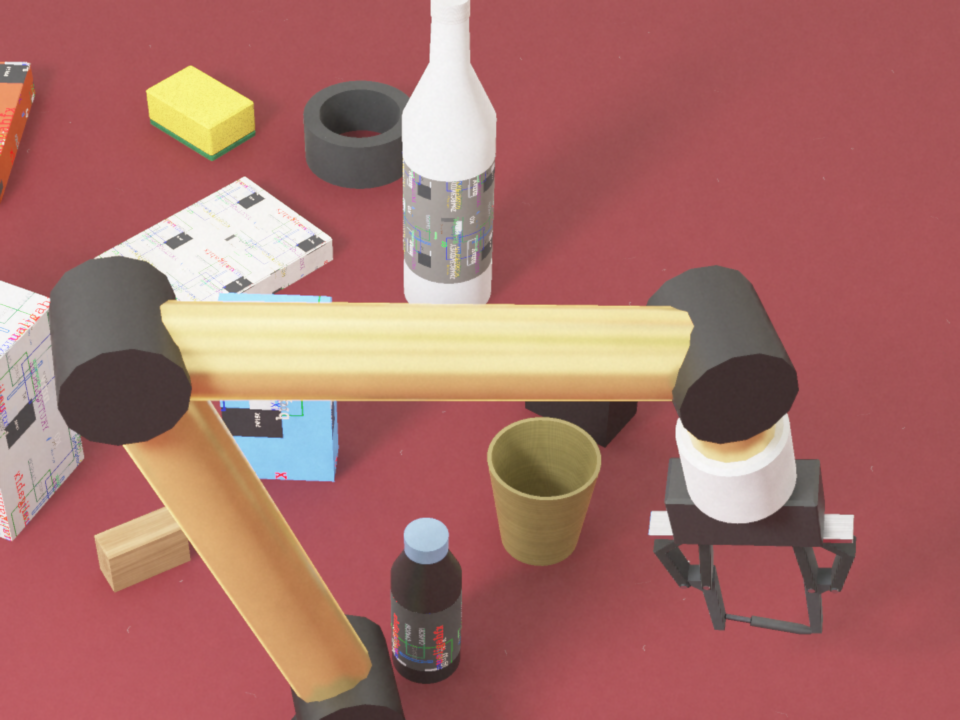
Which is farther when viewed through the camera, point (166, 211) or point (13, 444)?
point (166, 211)

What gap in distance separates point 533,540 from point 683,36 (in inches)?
29.11

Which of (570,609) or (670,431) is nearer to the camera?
(570,609)

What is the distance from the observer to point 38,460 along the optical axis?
1441 mm

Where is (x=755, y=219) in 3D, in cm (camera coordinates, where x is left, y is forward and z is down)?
(-25.3, 174.3, -12.9)

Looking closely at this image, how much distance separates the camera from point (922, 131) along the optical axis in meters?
1.846

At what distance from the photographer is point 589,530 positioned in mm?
1463

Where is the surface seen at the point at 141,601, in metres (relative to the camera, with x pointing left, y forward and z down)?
(0.250, 1.404, 0.179)

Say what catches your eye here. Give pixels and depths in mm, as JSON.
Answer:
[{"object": "sponge", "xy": [201, 113], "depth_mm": 1777}, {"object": "plug", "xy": [771, 624], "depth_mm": 1289}]

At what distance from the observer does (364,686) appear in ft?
3.939

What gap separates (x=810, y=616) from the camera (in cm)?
126.4

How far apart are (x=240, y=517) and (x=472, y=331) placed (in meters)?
0.178

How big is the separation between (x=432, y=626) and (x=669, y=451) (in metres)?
0.305

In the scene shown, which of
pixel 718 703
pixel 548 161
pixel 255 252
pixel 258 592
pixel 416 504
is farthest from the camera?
pixel 548 161

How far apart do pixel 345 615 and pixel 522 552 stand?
22.3 cm

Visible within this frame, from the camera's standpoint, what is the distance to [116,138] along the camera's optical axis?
181.2cm

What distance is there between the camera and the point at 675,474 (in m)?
1.166

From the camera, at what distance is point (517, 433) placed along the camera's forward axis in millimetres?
1426
